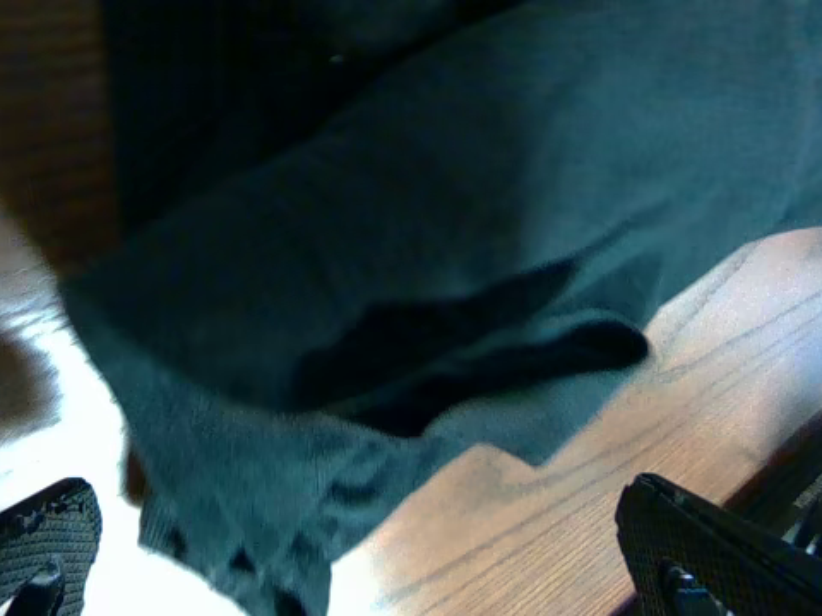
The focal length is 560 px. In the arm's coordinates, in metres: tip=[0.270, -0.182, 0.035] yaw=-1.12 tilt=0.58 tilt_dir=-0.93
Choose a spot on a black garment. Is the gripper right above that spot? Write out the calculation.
Black garment: pixel (377, 310)
Going straight down, the gripper lands at: (314, 461)
Gap right in the picture ~ 0.002 m
Gap up in the picture ~ 0.036 m
Picture right, in the arm's axes = (cos(yaw), sin(yaw)) = (cos(-1.12), sin(-1.12)) = (0.436, -0.900)
Picture up, in the arm's axes = (-sin(yaw), cos(yaw)) = (0.900, 0.436)
Move = gap right * picture right + gap up * picture up = 0.002 * (0.436, -0.900) + 0.036 * (0.900, 0.436) = (0.033, 0.014) m
New position = tip + move = (0.270, -0.182) + (0.033, 0.014) = (0.303, -0.168) m
Length of the move = sqrt(0.033**2 + 0.014**2) = 0.036 m
Lined up (within 0.02 m)? 0.036 >= 0.02, so no
